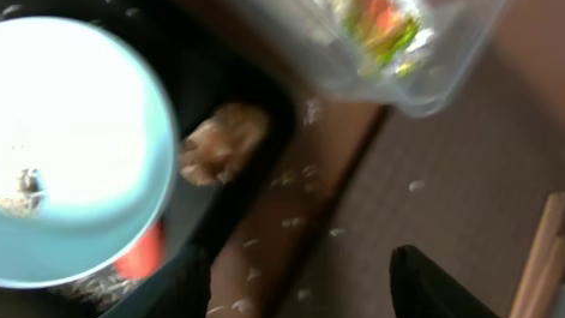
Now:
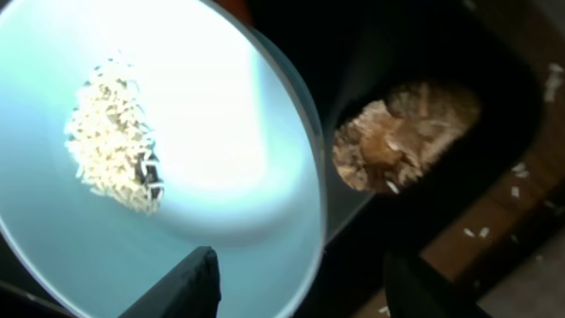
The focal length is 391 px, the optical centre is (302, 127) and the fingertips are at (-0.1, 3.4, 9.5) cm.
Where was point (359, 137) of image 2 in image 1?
[194, 146]
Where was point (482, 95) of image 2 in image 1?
[268, 112]
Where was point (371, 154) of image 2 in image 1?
[204, 158]
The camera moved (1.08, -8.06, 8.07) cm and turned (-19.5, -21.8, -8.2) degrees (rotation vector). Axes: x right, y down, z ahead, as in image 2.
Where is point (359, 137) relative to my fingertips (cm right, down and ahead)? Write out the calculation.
Match in image 1: (194, 146)
Lens distortion: small
With the camera's turn undone = (194, 146) rotated by (19.5, 21.8, 8.2) degrees = (353, 5)
Parallax in y = 5 - 137 = -132 px
Pixels from centre = 5 - 127 = -122 px
Depth = (focal length * move down - pixels from centre * move ahead) / parallax = (391 * (-8.06) - (-122) * 8.07) / (-132) = (-3151.46 - (-984.54)) / (-132) = -2166.92 / (-132) = 16.4 cm
Right of the camera = (x - centre x) * depth / focal length = (359 - 302) * 16.4 / 391 = 2.4 cm
Down from the camera = (y - centre y) * depth / focal length = (137 - 127) * 16.4 / 391 = 0.4 cm
From the fingertips = (right, down, depth) - fingertips = (2.4, 0.4, 16.4) - (-0.1, 3.4, 9.5) = (2.5, -3.0, 6.9) cm
Is that point where the fingertips would close? no
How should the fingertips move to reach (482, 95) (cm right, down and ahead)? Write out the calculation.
Match in image 1: (268, 112)
Lens distortion: small
With the camera's turn undone = (268, 112) rotated by (19.5, 21.8, 8.2) degrees = (438, -28)
Parallax in y = -28 - 95 = -123 px
Pixels from centre = -28 - 127 = -155 px
Depth = (focal length * move down - pixels from centre * move ahead) / parallax = (391 * (-8.06) - (-155) * 8.07) / (-123) = (-3151.46 - (-1250.85)) / (-123) = -1900.61 / (-123) = 15.5 cm
Right of the camera = (x - centre x) * depth / focal length = (482 - 302) * 15.5 / 391 = 7.1 cm
Down from the camera = (y - centre y) * depth / focal length = (95 - 127) * 15.5 / 391 = -1.3 cm
From the fingertips = (right, down, depth) - fingertips = (7.1, -1.3, 15.5) - (-0.1, 3.4, 9.5) = (7.2, -4.7, 6.0) cm
Is that point where the fingertips would close? no
